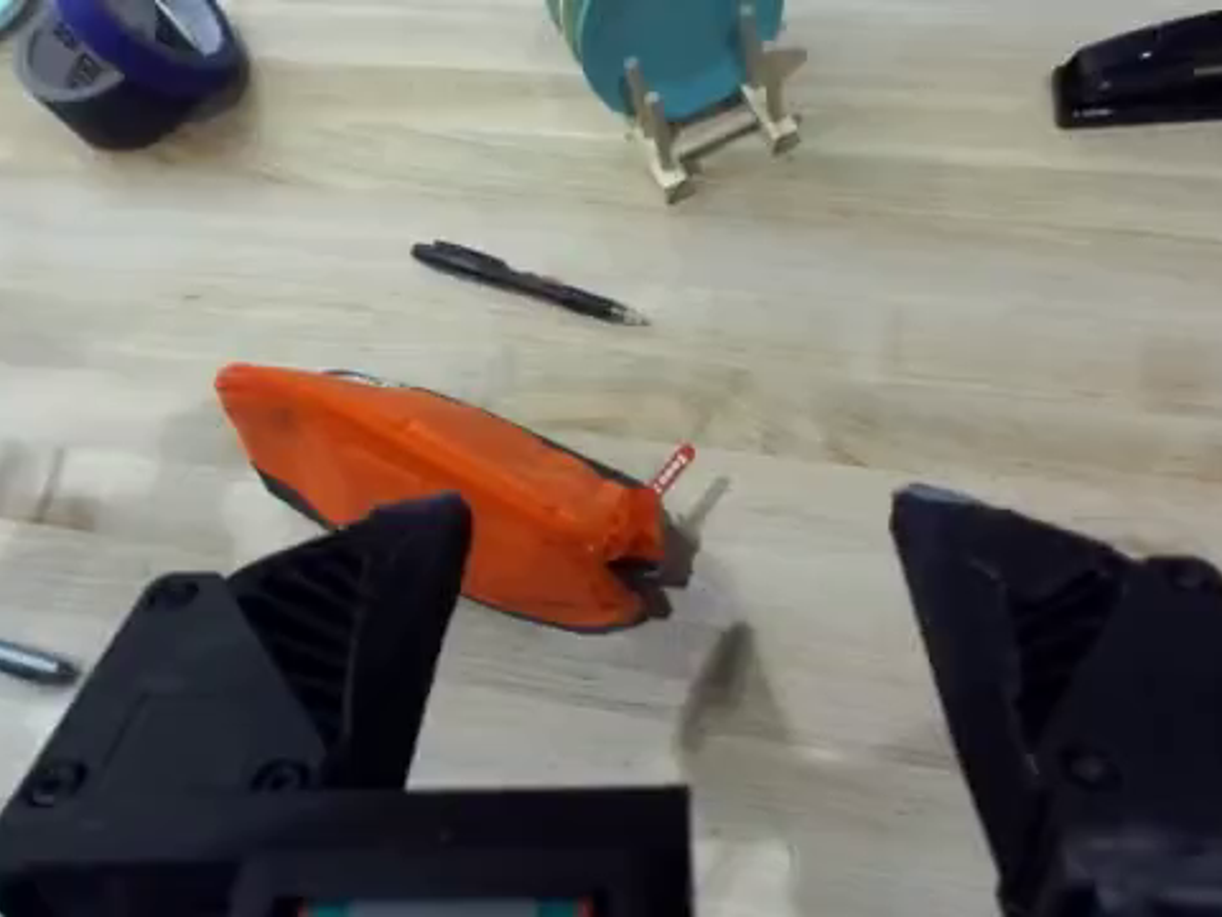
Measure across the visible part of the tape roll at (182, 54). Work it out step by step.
True size ≈ 8.5 cm
Edges: (92, 49), (240, 49)
Apparent size = 240 - 92 = 148 px
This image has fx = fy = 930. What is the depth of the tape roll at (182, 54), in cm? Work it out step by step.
Distance = focal length * true size / apparent size = 930 * 8.5 / 148 = 53.4 cm
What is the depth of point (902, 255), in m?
0.499
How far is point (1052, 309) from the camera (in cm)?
47.7
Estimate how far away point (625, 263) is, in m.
0.521
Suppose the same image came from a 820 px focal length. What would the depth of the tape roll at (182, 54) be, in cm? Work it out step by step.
Distance = focal length * true size / apparent size = 820 * 8.5 / 148 = 47.1 cm
